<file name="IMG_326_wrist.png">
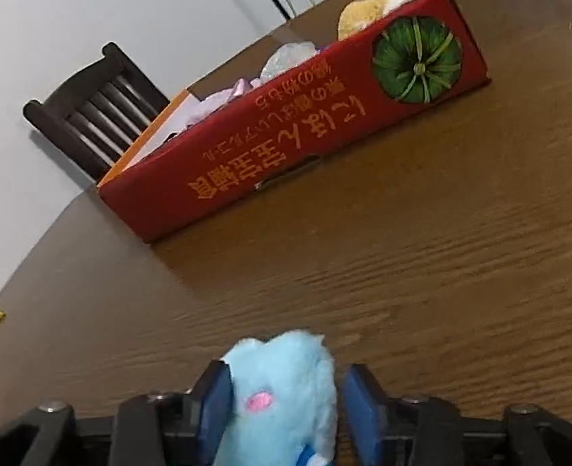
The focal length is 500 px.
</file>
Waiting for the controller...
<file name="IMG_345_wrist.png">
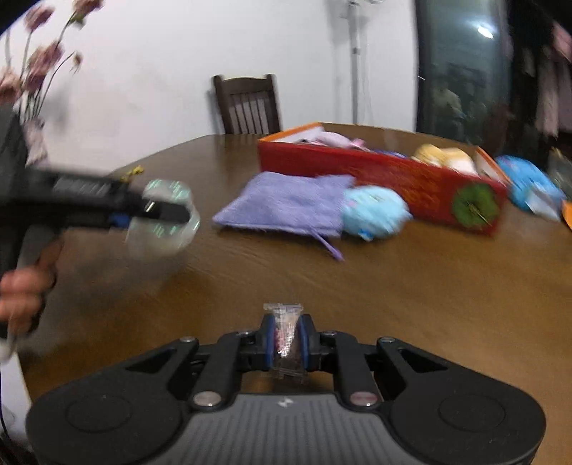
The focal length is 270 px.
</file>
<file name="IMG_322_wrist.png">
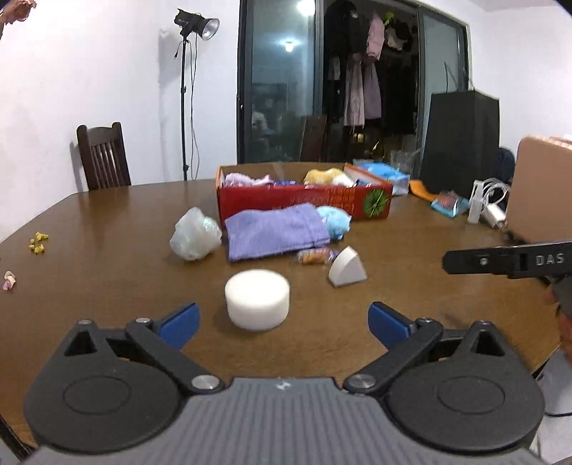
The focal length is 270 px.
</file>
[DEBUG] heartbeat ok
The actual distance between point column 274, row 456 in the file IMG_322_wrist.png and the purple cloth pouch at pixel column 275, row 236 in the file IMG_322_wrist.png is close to 31.7 centimeters.
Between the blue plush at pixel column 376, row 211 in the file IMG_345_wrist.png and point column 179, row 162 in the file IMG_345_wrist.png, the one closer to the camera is the blue plush at pixel column 376, row 211 in the file IMG_345_wrist.png.
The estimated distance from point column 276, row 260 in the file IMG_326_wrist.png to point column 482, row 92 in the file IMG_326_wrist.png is 16.1 centimeters.
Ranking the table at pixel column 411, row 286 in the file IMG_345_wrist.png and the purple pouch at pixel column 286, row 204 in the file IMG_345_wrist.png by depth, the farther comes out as the purple pouch.
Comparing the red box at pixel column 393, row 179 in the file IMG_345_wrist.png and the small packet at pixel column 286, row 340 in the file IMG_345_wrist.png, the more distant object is the red box.
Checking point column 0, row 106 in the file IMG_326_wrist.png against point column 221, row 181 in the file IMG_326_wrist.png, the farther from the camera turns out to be point column 0, row 106 in the file IMG_326_wrist.png.
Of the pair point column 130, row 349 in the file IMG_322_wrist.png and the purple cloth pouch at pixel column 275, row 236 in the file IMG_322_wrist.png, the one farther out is the purple cloth pouch at pixel column 275, row 236 in the file IMG_322_wrist.png.
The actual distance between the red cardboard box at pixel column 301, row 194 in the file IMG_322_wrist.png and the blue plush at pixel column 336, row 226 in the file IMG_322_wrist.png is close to 8.8 centimeters.
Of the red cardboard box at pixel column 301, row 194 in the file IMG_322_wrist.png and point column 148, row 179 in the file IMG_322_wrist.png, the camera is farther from point column 148, row 179 in the file IMG_322_wrist.png.
